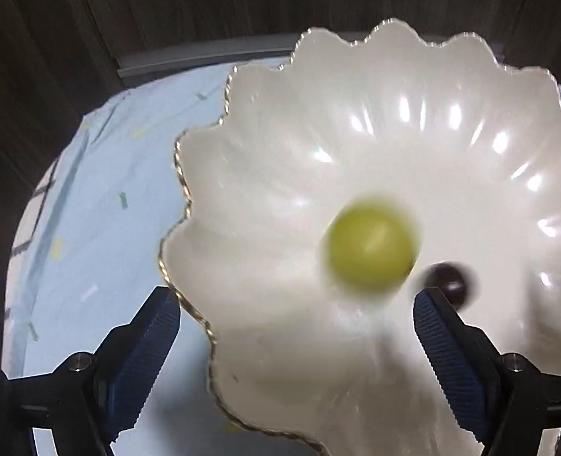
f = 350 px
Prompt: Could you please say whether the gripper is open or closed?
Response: The gripper is open, with its two fingers spread apart.

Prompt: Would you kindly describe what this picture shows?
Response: Two black gripper fingers reach over a white scalloped dish with a gold rim, which holds a blurry yellow-green round object and a smaller dark one, on a light blue cloth.

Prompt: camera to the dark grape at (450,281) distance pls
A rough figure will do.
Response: 18 centimetres

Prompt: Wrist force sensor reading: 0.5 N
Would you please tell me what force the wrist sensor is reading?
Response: 0.5 N

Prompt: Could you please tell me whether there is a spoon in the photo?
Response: No, there isn't.

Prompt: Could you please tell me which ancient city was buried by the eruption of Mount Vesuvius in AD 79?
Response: The Roman city of Pompeii was buried by that eruption, along with nearby Herculaneum.

